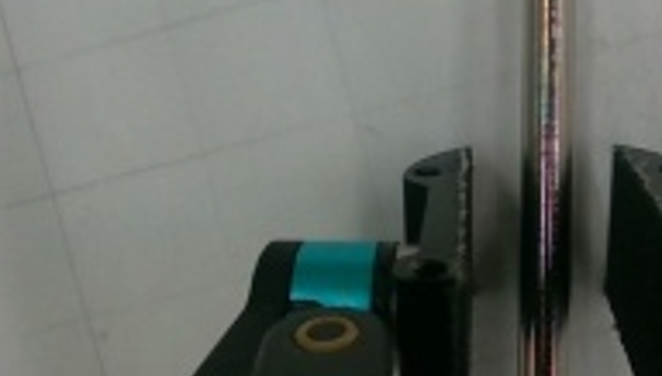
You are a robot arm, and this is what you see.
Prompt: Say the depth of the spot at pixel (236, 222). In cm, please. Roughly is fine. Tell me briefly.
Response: The range from the camera to the spot at pixel (236, 222) is 12 centimeters.

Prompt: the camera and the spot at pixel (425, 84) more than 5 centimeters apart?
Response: Yes

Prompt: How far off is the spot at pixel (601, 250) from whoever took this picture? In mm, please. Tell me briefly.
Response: The distance between the lens and the spot at pixel (601, 250) is 92 millimeters.

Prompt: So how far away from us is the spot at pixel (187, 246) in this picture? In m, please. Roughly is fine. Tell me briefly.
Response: Seen from the camera, the spot at pixel (187, 246) lies at a depth of 0.12 meters.

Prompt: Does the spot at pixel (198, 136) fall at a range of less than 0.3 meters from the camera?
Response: Yes

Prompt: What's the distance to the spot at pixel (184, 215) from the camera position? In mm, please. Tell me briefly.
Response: In camera coordinates, the spot at pixel (184, 215) has a depth of 118 millimeters.

